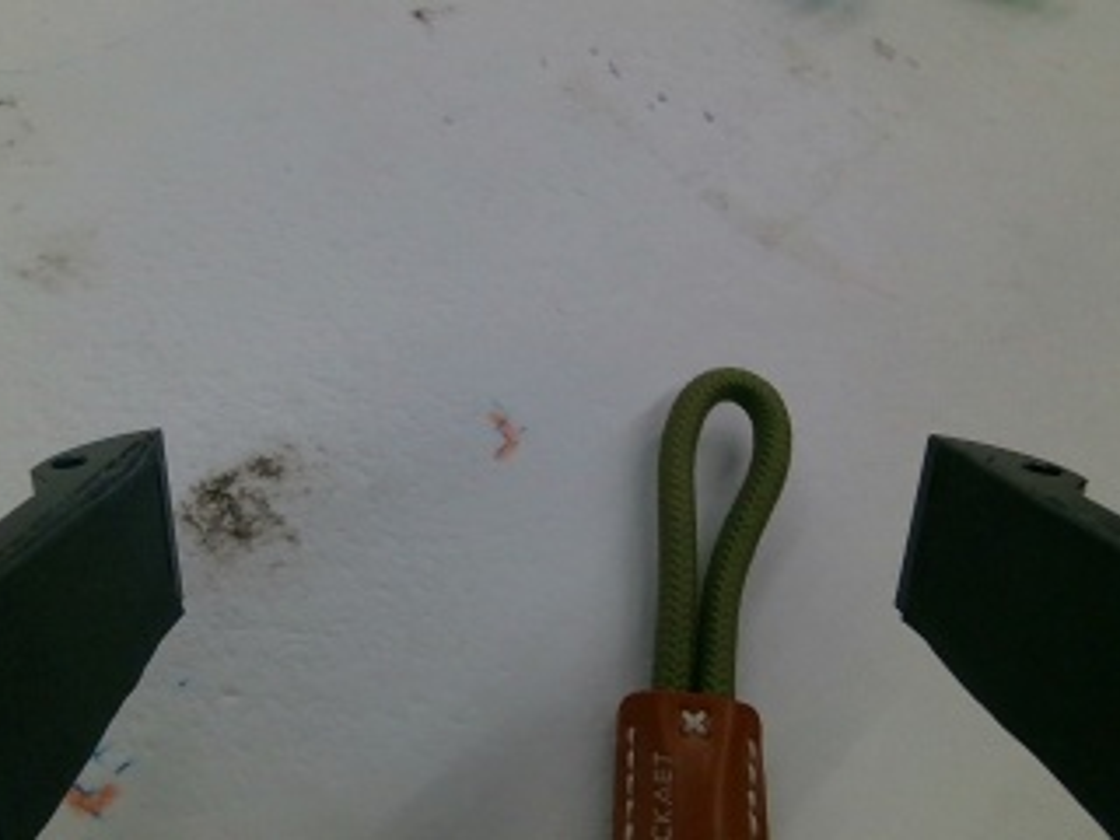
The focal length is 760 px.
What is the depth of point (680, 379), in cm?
17.4
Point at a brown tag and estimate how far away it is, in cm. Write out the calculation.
Pixel: (691, 778)
Edges: (617, 766), (761, 766)
Apparent span = 761 - 617 = 144 px
Real span ~ 2.3 cm
Distance = focal length * real span / apparent span = 760 * 2.3 / 144 = 12.1 cm
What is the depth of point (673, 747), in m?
0.123
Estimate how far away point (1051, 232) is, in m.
0.210
